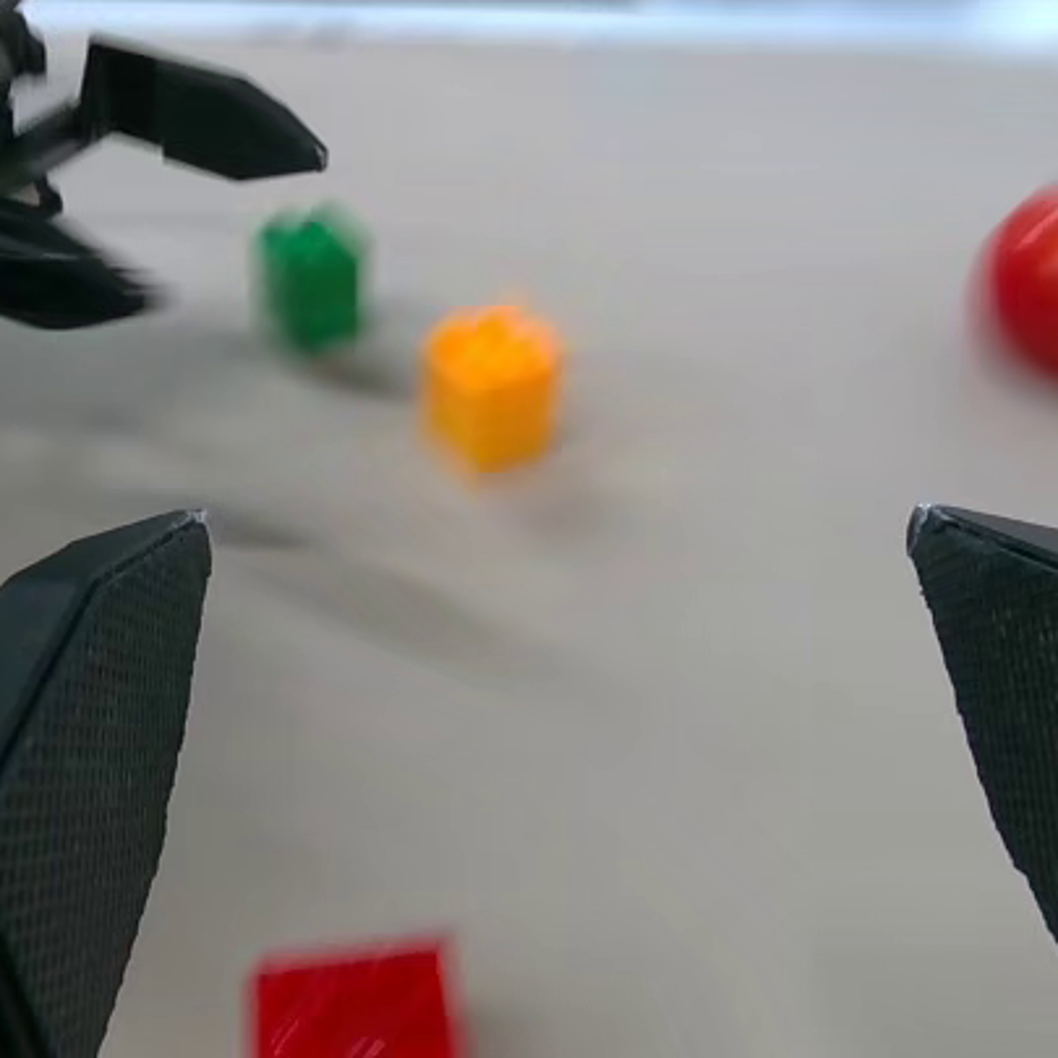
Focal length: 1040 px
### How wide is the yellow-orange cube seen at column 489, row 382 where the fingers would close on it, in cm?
Approx. 4.4 cm.

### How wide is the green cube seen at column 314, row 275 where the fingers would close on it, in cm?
Approx. 3.8 cm.

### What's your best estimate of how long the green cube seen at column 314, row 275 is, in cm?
Approx. 5.5 cm.

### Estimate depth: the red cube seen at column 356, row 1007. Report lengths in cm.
Approx. 14.9 cm.

